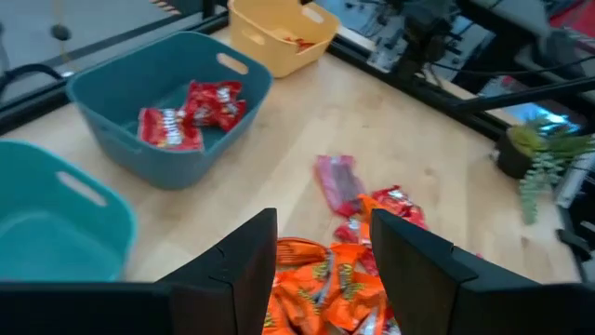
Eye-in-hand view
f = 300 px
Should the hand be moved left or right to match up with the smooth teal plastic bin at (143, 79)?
Left
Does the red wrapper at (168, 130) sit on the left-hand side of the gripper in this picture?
Yep
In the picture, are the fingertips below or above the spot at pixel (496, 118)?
Below
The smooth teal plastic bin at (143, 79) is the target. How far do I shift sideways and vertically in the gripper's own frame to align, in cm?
20 cm left; 4 cm up
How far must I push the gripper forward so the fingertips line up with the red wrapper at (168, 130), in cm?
Approximately 26 cm
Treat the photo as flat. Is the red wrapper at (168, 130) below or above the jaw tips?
Above
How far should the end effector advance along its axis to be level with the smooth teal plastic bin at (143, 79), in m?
Approximately 0.28 m
